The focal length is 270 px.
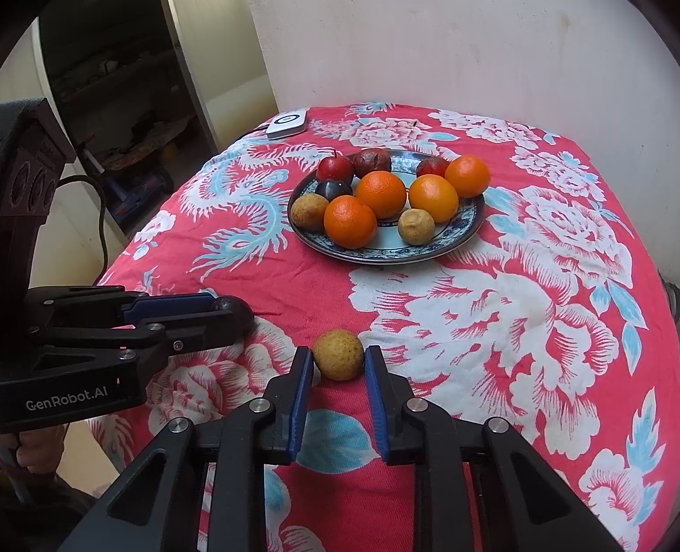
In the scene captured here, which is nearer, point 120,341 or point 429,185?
point 120,341

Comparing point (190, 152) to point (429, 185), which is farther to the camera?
point (190, 152)

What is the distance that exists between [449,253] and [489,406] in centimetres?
9.7

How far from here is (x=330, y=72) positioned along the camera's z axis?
1.216 feet

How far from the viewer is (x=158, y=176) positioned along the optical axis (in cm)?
144.6

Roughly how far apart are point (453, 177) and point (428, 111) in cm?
28.1

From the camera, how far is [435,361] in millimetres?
120

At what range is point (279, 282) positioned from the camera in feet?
0.561

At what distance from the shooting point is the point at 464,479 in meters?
0.045

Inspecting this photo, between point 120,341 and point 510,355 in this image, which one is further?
point 510,355

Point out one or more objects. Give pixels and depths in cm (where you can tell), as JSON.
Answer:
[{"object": "open doorway", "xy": [120, 99]}, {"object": "small tan fruit", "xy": [338, 354], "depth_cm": 11.3}]

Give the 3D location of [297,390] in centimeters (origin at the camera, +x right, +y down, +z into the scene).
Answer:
(-1.5, 3.9, 8.6)

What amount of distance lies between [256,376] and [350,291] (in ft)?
0.234

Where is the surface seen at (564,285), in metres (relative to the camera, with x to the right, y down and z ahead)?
(0.146, 0.005, 0.131)

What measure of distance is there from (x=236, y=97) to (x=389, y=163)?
1564mm

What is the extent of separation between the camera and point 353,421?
0.109m

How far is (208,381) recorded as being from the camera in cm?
13.0

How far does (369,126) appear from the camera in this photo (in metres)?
0.333
